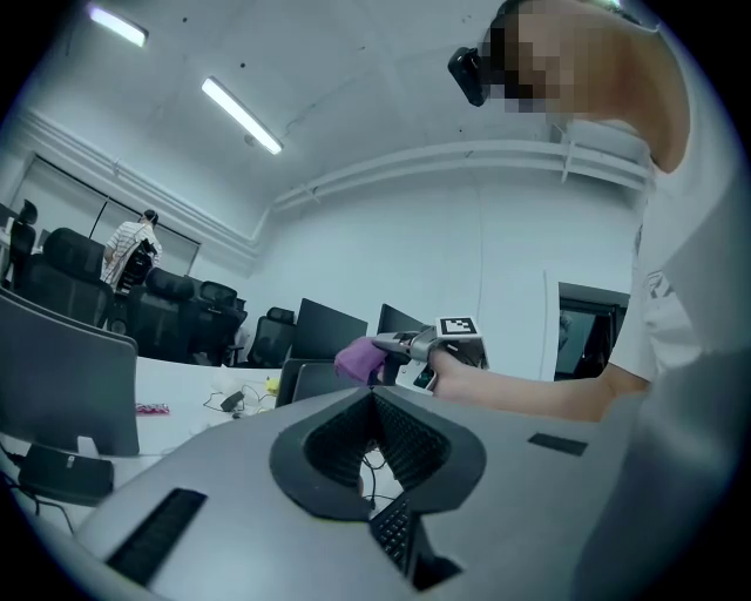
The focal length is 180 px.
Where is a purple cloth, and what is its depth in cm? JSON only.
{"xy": [360, 357], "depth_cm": 32.7}
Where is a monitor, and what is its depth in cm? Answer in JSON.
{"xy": [324, 330], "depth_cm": 75.7}
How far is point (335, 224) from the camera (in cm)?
235.7
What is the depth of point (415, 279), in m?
1.59
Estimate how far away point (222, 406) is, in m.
0.45
